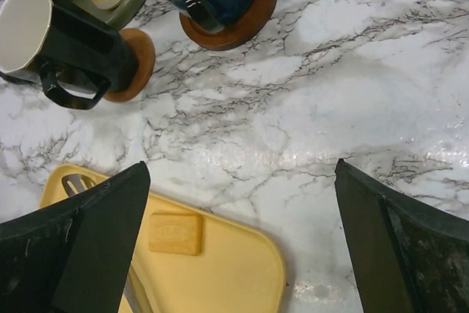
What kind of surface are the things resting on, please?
A white, grey-veined marble-look surface.

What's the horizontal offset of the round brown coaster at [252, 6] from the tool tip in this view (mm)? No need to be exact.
6 to the right

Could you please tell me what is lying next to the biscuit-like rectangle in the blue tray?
The tray is actually yellow; metal utensils.

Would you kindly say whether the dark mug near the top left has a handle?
Yes, the dark mug has a handle.

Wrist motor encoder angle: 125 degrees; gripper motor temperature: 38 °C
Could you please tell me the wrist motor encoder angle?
125 degrees.

